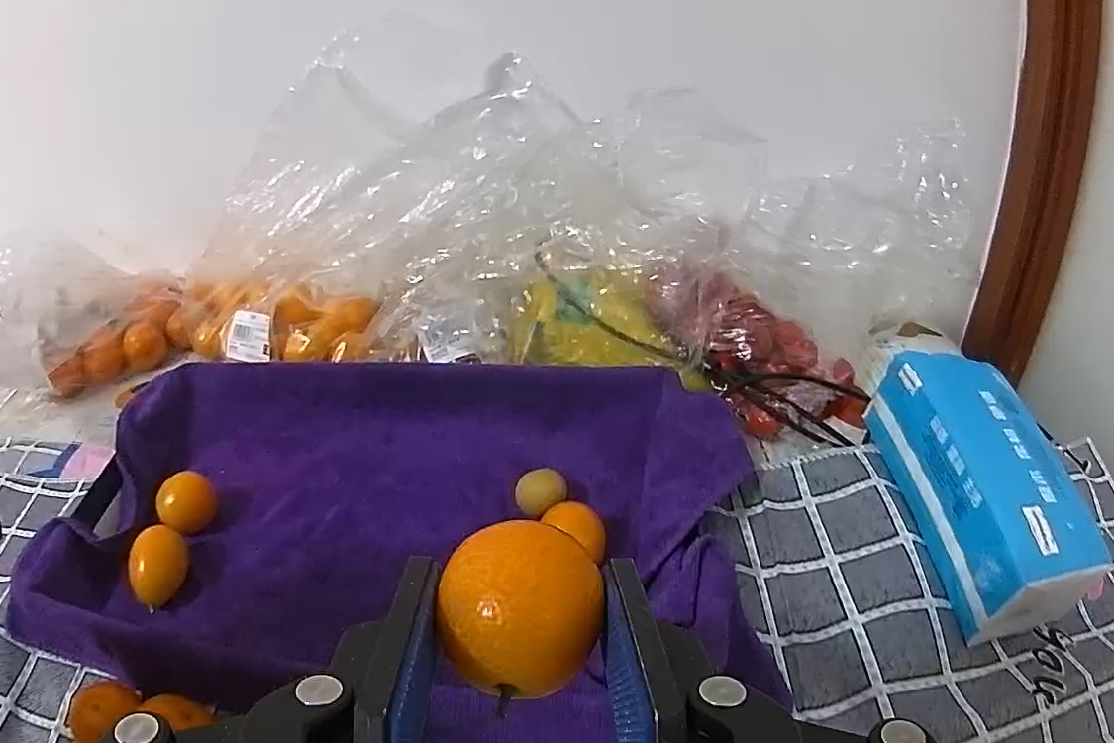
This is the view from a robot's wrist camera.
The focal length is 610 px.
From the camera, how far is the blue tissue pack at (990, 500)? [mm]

215 mm

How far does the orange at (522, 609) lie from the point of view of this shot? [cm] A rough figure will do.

10 cm

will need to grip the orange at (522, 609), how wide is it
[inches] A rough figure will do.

1 in

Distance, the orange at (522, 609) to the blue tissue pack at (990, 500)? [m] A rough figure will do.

0.24 m

